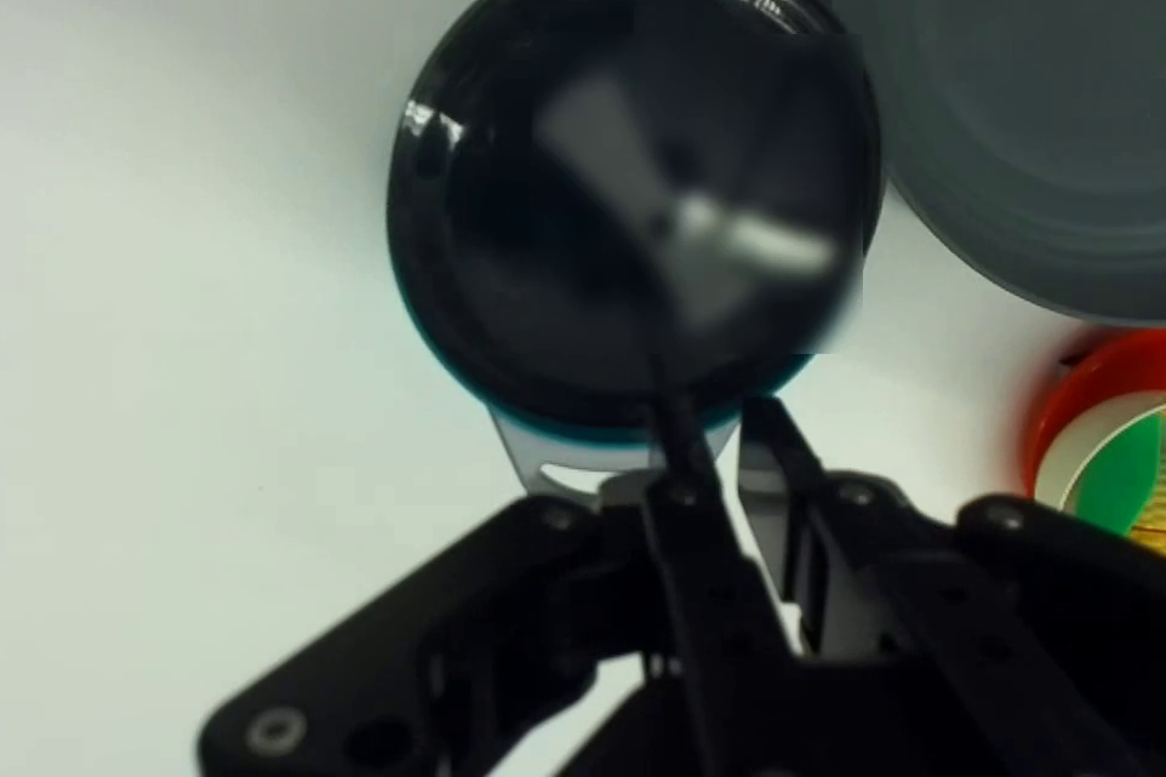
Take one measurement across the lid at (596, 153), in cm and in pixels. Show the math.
Actual size ≈ 10.5 cm
Edge pixels: (452, 25), (817, 350)
Size in pixels = √((817 - 452)² + (350 - 25)²) = 489 px
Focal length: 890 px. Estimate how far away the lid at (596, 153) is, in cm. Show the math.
Distance = focal length × actual size / size in pixels = 890 × 10.5 / 489 = 19.1 cm
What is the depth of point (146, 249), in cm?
27.2
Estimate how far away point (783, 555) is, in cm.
14.0
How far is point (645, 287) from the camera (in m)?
0.19
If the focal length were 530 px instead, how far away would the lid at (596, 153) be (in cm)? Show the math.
Distance = focal length × actual size / size in pixels = 530 × 10.5 / 489 = 11.4 cm
